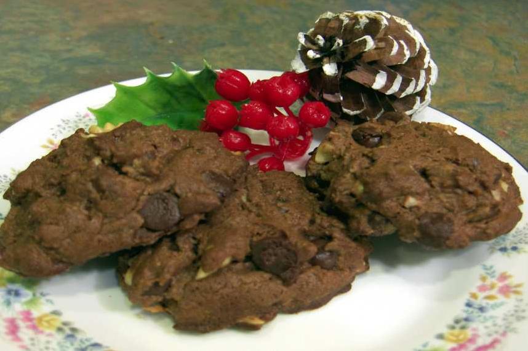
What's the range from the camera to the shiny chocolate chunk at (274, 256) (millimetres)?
222 millimetres or so.
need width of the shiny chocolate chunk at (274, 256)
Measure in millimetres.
My estimate is 14 millimetres.
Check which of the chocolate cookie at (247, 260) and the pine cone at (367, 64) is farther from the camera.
Probably the pine cone.
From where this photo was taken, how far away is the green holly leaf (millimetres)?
The depth is 296 millimetres.
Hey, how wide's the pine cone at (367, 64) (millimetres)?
I'd put it at 52 millimetres.
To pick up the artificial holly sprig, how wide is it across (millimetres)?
I'd put it at 43 millimetres.
